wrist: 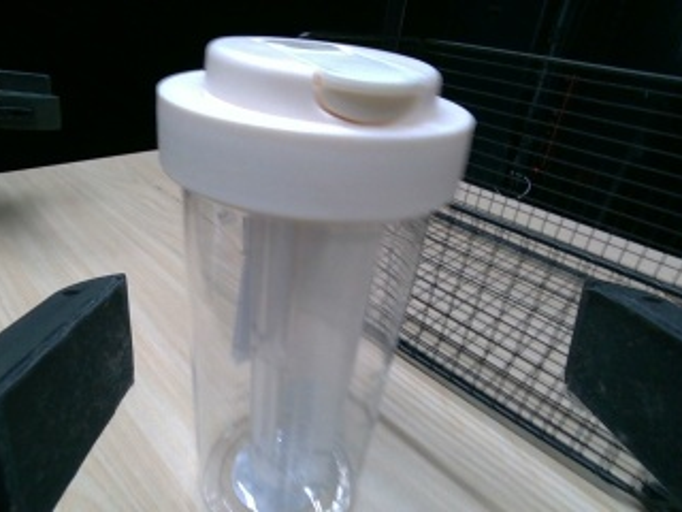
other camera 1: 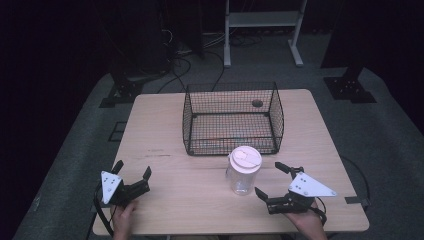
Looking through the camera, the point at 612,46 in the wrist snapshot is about 149.2 cm away.
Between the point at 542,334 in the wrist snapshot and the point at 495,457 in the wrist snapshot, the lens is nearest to the point at 495,457 in the wrist snapshot.
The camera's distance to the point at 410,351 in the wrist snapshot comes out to 29.1 cm.
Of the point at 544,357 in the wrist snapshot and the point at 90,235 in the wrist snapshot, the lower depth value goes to the point at 544,357 in the wrist snapshot.
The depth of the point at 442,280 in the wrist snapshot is 38.5 cm.
